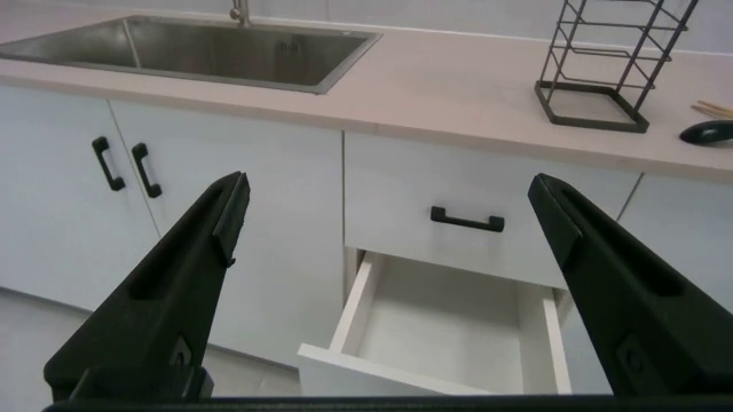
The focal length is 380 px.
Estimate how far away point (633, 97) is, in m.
0.59
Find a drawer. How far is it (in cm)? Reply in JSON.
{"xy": [449, 331], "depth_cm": 71.2}
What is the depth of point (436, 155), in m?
0.49
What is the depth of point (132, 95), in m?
0.55
